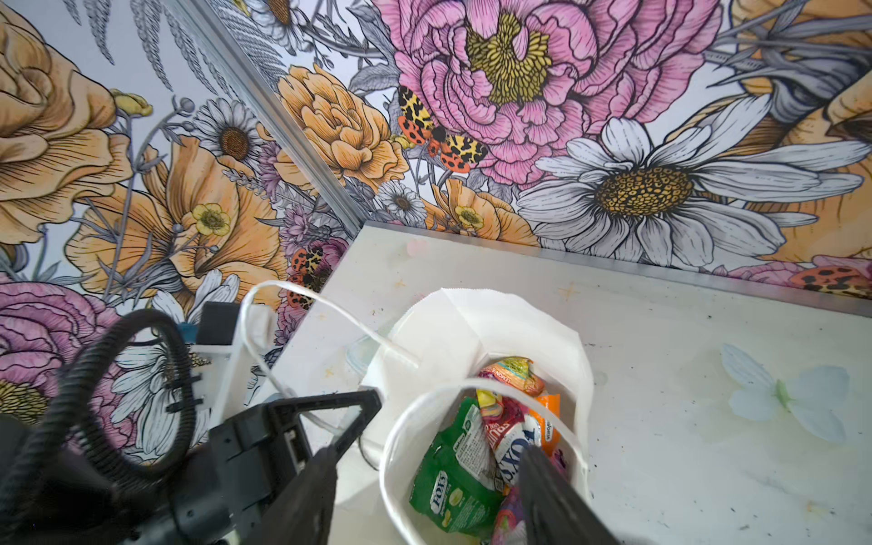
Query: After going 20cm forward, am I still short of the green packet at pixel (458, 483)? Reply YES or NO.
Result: NO
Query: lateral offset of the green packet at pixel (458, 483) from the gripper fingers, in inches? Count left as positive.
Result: -1.2
